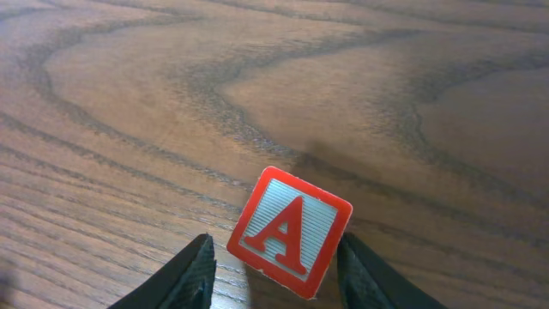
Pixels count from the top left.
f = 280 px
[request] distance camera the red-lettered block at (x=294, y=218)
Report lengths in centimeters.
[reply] 7.8 centimeters
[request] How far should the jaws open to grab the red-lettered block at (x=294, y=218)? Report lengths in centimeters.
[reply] 2.8 centimeters
